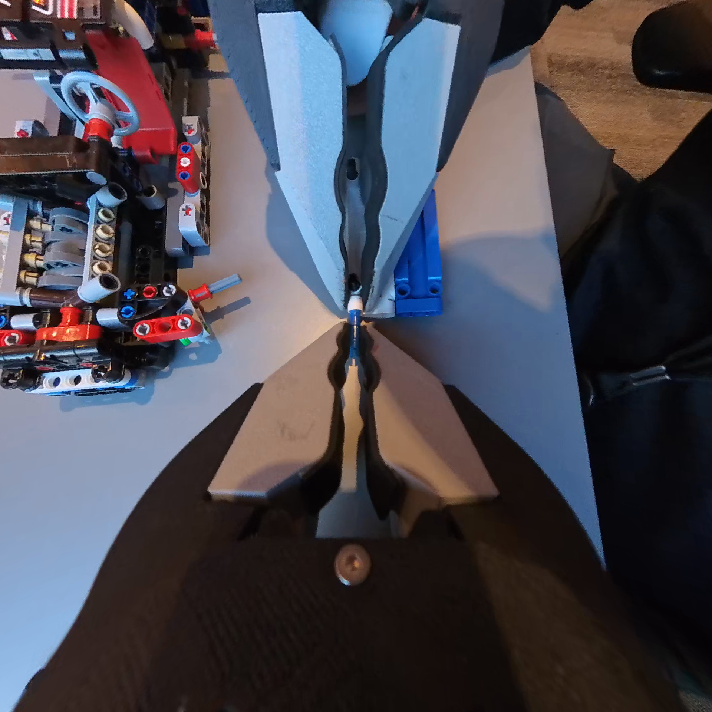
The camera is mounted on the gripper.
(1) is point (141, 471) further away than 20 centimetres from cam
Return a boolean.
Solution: false
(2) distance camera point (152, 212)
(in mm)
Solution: 148 millimetres
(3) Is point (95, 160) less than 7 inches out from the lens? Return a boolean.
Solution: true
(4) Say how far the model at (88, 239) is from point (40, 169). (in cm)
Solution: 2.4 centimetres
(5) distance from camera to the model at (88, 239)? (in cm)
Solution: 11.8 centimetres
